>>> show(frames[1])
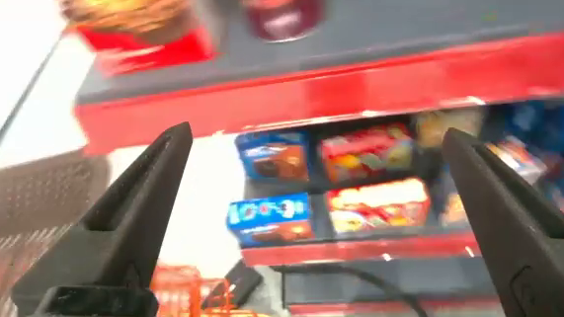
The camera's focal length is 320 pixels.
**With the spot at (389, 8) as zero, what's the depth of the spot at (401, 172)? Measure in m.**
0.354 m.

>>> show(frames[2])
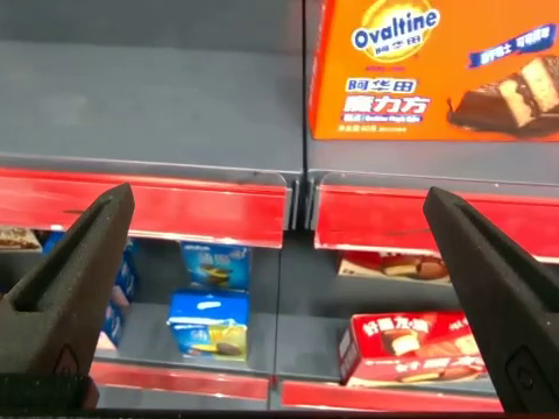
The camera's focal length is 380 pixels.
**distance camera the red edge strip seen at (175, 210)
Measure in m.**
0.233 m.

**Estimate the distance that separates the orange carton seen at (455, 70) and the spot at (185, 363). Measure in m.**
0.507 m.

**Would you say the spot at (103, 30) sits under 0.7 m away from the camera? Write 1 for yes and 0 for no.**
1

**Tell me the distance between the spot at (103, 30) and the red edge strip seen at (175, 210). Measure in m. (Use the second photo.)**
0.211 m.

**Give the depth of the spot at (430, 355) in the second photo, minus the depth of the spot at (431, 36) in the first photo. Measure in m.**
0.257 m.

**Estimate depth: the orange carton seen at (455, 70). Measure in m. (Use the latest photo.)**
0.211 m.

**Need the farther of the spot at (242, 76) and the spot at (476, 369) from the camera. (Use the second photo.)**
The spot at (476, 369).

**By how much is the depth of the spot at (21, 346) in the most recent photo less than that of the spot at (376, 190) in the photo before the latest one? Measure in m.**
0.439 m.

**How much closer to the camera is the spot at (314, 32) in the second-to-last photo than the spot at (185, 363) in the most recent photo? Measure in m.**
0.301 m.

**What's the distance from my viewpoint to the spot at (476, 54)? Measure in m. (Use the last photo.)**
0.204 m.

